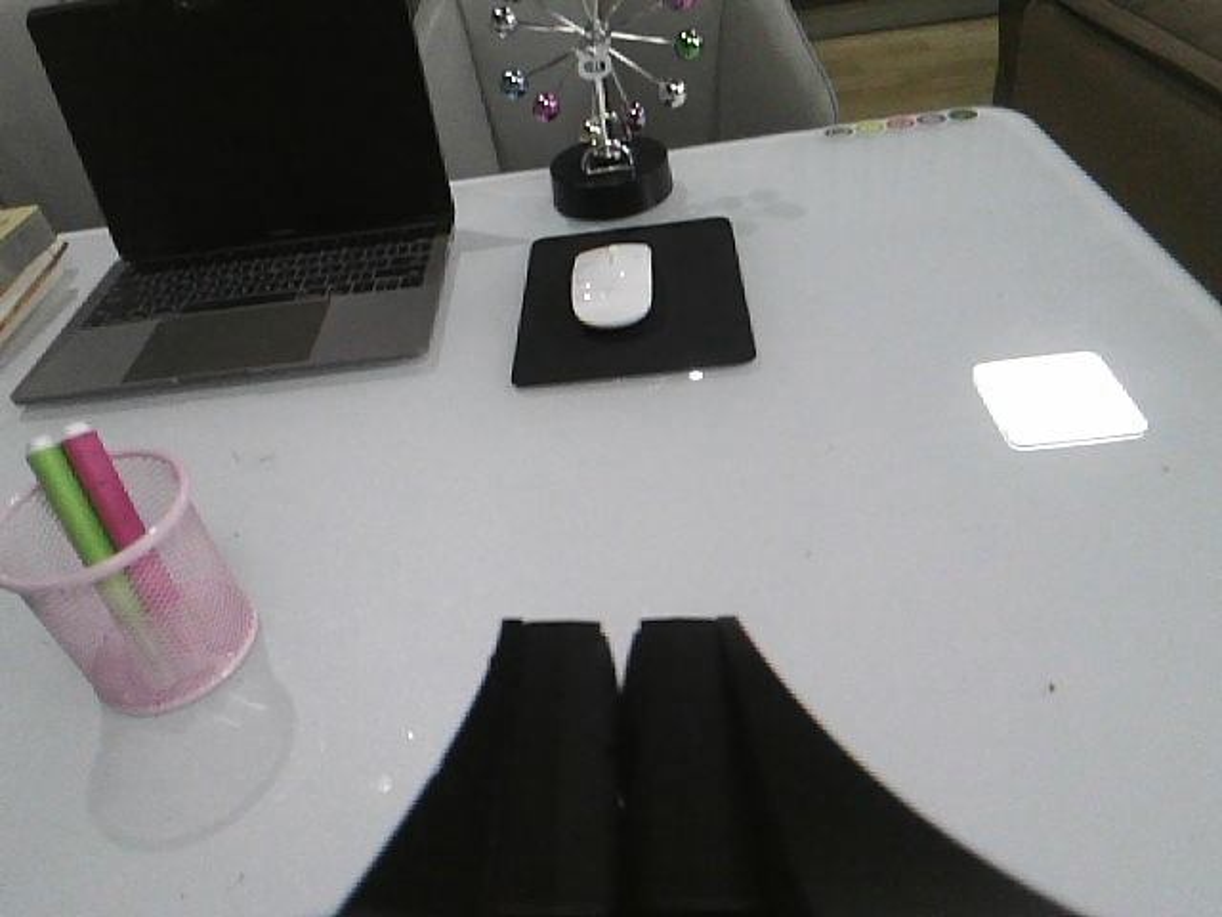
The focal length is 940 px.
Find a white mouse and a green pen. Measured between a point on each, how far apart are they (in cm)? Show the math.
White mouse: at (613, 276), depth ≈ 67.0 cm
Green pen: at (48, 459), depth ≈ 40.0 cm
Offset across the image ≈ 27.1 cm
Depth offset = 67.0 − 40.0 = 27.0 cm
Total distance = √(offset across the image² + depth offset²) = √(27.1² + 27.0²) = 38.3 cm
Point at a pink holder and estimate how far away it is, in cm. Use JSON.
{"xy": [155, 621], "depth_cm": 42.6}
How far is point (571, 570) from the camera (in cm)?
49.1
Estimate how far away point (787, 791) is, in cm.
8.0
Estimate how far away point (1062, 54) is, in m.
1.457
